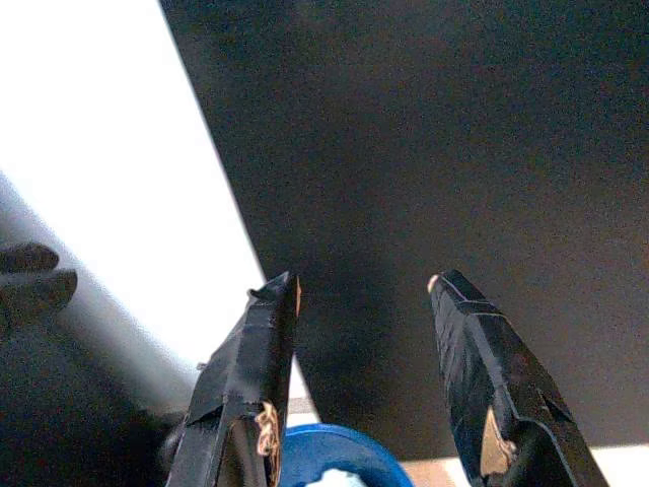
- So how far away from us is the spot at pixel <343, 53> in this picture (centimeters)?
= 30.5
- What's the distance from my viewpoint to the spot at pixel <308, 94> (centimeters)?
= 32.6
- From this vantage point, how far off is the spot at pixel <555, 47> (centimeters)?
= 30.0
- Camera distance of the spot at pixel <327, 468> (centimeters)?
= 63.7
- What's the distance to the spot at pixel <517, 417> from the camera position (centimeters)?
= 6.5
- please estimate depth for the spot at pixel <503, 402>
Use centimeters.
= 6.7
- Is the spot at pixel <464, 439> in excess of 3cm from the lens? (Y/N)
= Y
